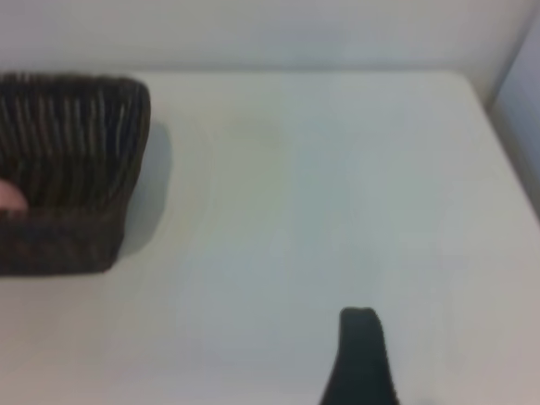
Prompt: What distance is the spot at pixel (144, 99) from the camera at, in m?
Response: Approx. 0.511 m

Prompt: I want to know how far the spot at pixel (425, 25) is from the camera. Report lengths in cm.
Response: Approx. 64.2 cm

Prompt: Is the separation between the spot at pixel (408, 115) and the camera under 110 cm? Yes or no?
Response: Yes

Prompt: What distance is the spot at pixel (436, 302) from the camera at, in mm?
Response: Approx. 454 mm

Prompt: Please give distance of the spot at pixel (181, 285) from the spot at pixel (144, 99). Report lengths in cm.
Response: Approx. 20.1 cm

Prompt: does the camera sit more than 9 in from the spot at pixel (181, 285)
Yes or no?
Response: Yes

